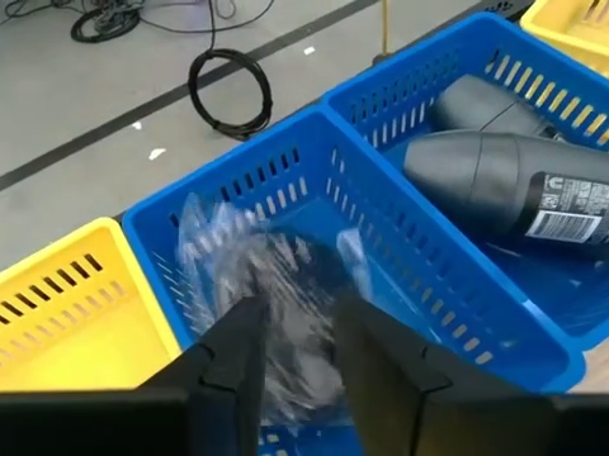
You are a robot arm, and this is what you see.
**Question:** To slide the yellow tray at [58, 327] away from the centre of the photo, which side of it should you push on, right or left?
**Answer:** right

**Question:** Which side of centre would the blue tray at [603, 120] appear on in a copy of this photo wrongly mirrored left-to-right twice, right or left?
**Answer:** right

